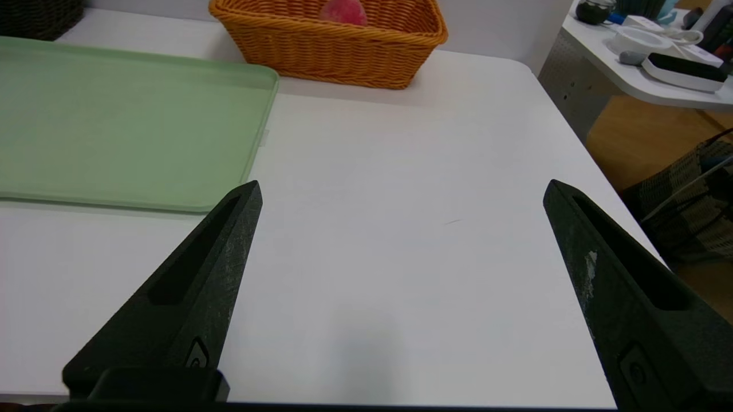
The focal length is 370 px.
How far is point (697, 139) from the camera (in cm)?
207.3
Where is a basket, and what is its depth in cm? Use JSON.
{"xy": [343, 52], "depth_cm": 46.9}
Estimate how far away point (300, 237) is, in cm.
31.7
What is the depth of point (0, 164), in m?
0.330
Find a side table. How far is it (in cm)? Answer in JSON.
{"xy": [647, 86], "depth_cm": 64.8}
